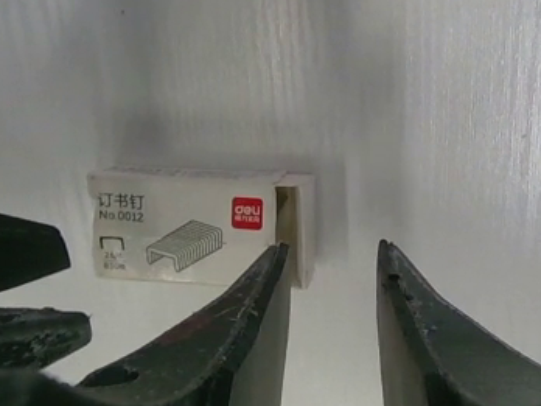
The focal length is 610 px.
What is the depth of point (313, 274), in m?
0.182
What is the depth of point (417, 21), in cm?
15.9
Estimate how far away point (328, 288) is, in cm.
18.4
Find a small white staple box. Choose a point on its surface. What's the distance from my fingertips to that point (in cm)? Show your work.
Where the fingertips would meet: at (332, 257), depth ≈ 14.9 cm
Small white staple box: at (167, 224), depth ≈ 16.6 cm
Forward = object depth − fingertip depth = 16.6 − 14.9 = 1.7 cm
Right of the fingertips ≈ -4.6 cm
Down from the fingertips ≈ -0.7 cm
Distance = √(forward² + right² + down²) = √(1.7² + (-4.6)² + (-0.7)²) = 5.0 cm
